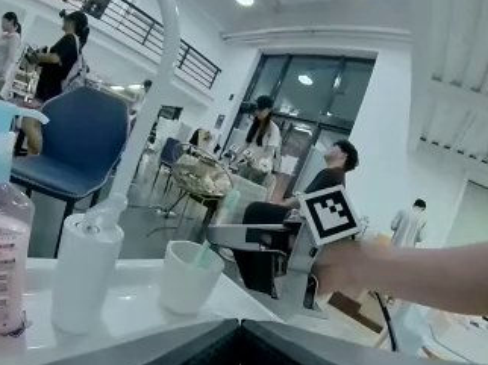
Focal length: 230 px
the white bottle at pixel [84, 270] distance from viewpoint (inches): 6.9
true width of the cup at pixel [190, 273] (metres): 0.070
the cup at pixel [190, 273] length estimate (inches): 3.9
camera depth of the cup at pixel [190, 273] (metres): 0.274
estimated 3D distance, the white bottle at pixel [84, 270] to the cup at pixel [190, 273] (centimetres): 12.8
